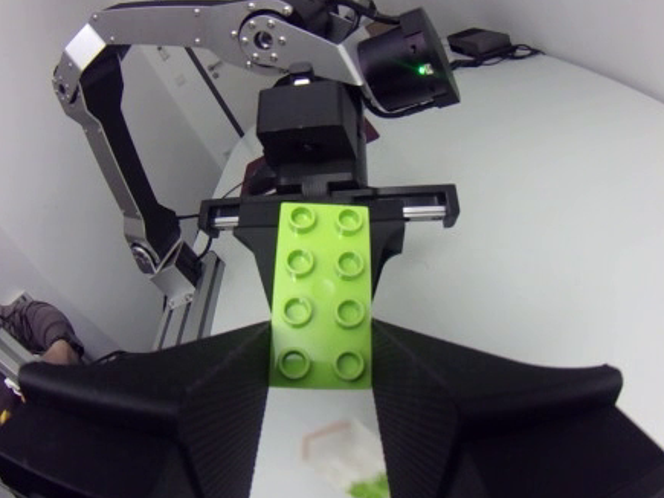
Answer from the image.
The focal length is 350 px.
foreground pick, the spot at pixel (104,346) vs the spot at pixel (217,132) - the spot at pixel (104,346)
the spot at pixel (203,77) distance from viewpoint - 2.409m
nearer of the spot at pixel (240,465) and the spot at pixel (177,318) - the spot at pixel (240,465)
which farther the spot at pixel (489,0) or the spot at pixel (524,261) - the spot at pixel (489,0)
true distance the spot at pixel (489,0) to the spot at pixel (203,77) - 2.313m
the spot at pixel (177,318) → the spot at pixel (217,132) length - 2.583m
